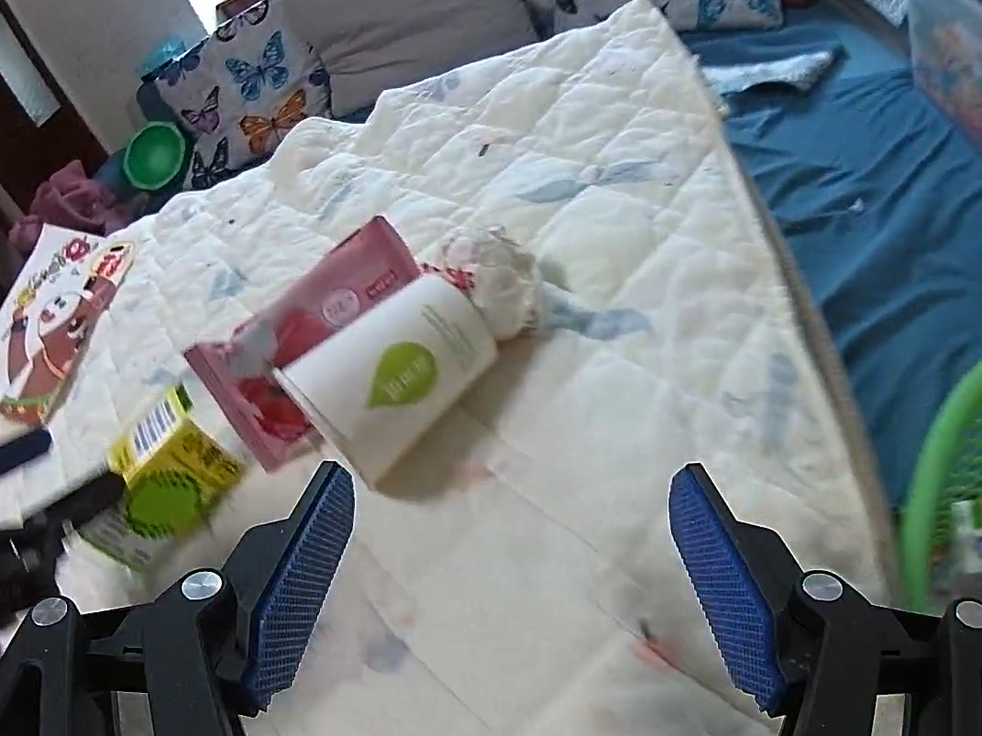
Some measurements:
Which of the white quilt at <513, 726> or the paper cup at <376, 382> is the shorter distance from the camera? The white quilt.
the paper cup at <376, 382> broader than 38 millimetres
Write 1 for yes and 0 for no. 1
